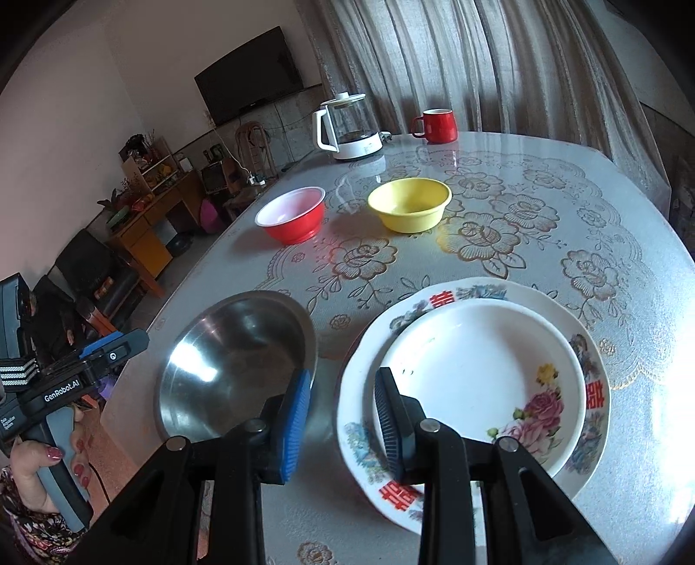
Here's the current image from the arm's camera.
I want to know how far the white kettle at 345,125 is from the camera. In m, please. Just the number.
0.553
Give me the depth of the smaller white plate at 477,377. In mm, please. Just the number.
180
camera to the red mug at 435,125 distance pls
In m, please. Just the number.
0.538
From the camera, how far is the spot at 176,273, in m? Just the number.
2.350
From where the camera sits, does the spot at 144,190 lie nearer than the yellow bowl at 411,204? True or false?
False.
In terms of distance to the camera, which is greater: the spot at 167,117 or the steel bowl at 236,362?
spot at 167,117
